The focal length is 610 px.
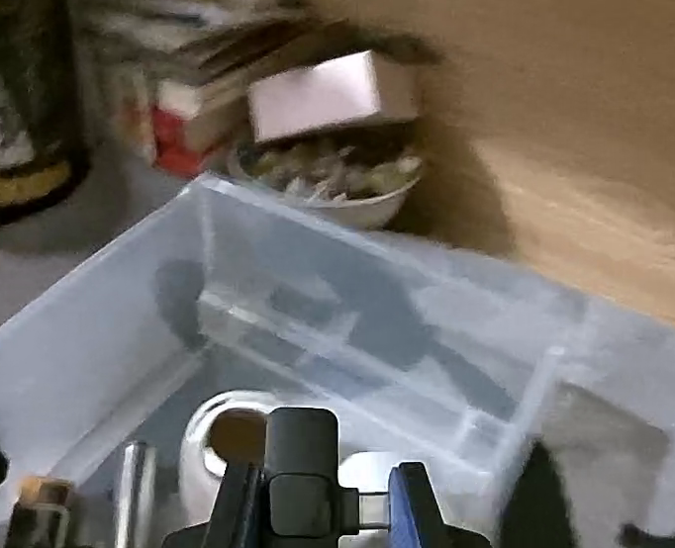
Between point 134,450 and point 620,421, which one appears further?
point 620,421

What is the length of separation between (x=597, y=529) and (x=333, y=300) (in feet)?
0.479

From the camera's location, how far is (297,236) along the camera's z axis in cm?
24.1

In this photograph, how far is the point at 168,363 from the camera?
0.269 m

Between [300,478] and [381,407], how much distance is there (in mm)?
143

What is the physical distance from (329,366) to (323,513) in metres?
0.155

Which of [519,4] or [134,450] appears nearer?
[134,450]

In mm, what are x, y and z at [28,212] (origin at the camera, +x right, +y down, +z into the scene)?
(-166, -37, 301)

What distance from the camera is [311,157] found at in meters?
0.325

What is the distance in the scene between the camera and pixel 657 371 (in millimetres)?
285

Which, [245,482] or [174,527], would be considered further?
[174,527]

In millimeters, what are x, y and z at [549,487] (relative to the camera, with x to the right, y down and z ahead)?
(90, 87, 234)

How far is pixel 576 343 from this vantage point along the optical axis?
0.298 m

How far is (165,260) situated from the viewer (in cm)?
24.6

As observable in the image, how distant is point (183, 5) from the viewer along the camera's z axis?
11.48 inches

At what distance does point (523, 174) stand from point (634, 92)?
8.7 cm

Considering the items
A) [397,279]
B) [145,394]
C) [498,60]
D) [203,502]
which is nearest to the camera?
[203,502]

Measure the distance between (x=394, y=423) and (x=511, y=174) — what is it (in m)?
0.182

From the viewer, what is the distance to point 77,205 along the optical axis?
1.027ft

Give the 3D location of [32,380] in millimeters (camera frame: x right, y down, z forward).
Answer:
(-109, 36, 196)

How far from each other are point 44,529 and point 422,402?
0.160 m

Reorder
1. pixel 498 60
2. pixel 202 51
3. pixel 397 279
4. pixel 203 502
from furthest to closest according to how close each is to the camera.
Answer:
pixel 498 60
pixel 202 51
pixel 397 279
pixel 203 502

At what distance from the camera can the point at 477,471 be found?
0.777ft
